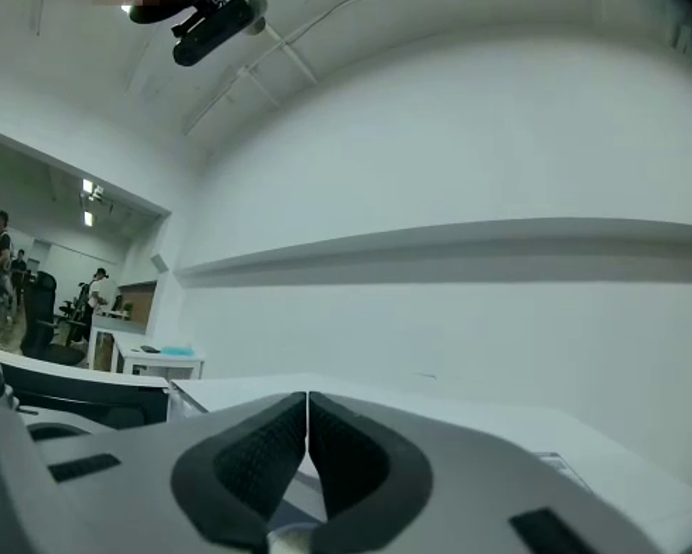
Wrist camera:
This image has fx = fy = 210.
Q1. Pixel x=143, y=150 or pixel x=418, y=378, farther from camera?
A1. pixel x=143, y=150

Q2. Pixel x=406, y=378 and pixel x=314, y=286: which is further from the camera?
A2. pixel x=314, y=286

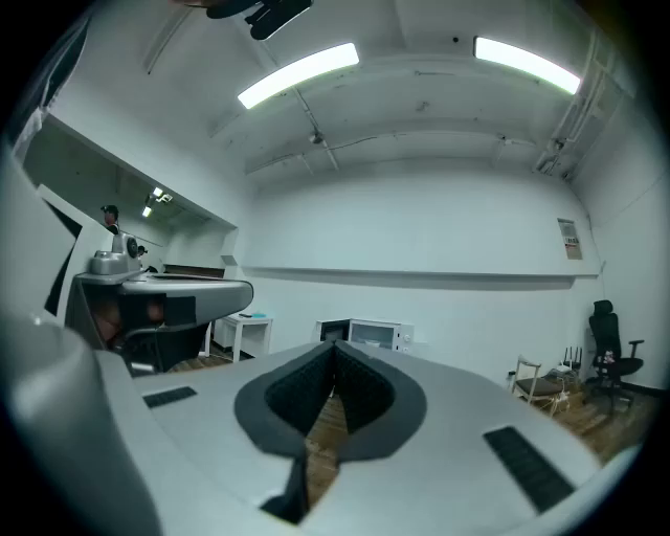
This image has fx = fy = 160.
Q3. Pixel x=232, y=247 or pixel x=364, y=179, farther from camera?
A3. pixel x=232, y=247

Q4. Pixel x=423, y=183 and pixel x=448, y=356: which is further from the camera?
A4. pixel x=423, y=183

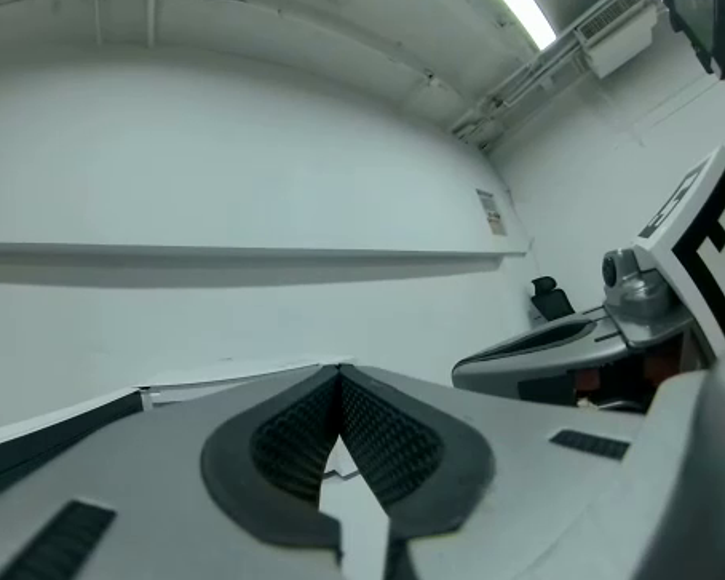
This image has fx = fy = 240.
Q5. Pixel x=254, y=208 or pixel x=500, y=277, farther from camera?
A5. pixel x=500, y=277

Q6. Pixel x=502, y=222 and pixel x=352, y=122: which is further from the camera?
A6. pixel x=502, y=222

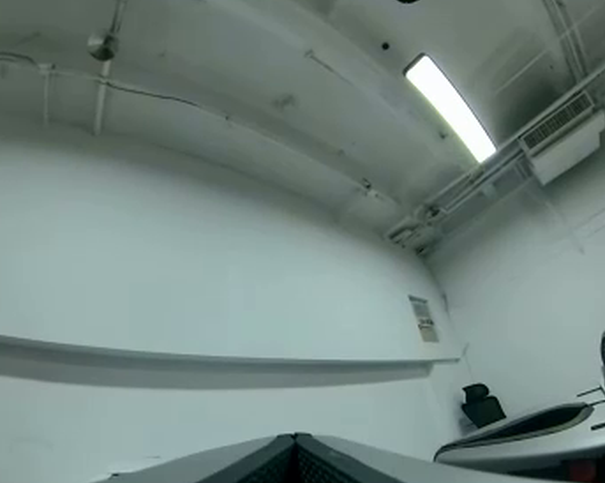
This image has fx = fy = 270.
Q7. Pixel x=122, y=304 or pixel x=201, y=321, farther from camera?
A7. pixel x=201, y=321

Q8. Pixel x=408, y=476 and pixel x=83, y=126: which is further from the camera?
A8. pixel x=83, y=126

